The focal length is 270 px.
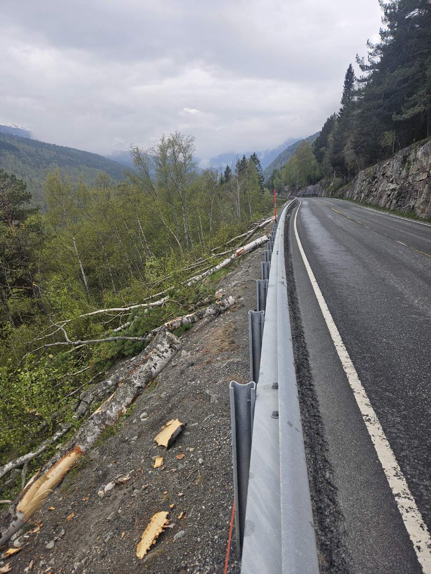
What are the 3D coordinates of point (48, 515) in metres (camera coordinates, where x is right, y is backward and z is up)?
(-1.98, -3.25, -2.70)

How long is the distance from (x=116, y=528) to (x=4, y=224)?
66.0ft

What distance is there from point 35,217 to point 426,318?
1894 cm

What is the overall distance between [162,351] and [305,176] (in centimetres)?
8351

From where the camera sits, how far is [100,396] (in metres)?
5.86

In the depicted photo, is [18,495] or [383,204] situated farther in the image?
[383,204]

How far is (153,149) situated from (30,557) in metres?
28.1

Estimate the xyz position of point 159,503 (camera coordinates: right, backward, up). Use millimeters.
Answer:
(-502, -2471, -1948)

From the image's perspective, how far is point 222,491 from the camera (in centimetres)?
232

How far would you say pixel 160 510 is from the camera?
7.89ft

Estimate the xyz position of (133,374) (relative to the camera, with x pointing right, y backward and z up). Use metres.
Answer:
(-1.53, -5.12, -1.63)

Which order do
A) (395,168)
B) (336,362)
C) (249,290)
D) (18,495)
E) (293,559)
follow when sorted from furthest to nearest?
(395,168) > (249,290) > (18,495) > (336,362) > (293,559)

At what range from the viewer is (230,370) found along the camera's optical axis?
3941mm

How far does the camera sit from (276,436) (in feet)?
5.47

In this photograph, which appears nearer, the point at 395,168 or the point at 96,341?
the point at 96,341

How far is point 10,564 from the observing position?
287cm

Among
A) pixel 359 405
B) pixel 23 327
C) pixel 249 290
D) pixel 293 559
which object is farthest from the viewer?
pixel 23 327

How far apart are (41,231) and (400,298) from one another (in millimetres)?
19951

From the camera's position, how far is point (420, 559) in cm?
156

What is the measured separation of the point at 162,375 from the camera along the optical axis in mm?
5023

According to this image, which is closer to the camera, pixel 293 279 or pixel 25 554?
pixel 25 554

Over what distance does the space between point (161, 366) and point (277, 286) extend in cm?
276

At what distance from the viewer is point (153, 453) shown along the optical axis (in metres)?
3.12
